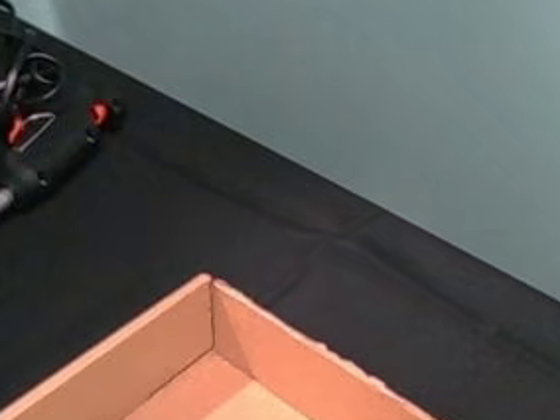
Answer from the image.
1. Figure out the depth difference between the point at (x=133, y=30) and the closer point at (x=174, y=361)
around 64.4 centimetres
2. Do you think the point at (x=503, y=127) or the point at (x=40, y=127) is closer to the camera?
the point at (x=40, y=127)
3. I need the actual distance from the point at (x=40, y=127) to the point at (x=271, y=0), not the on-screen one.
around 41.4 centimetres
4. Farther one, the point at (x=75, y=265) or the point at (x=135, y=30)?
the point at (x=135, y=30)
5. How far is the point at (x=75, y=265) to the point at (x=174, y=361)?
around 8.5 centimetres
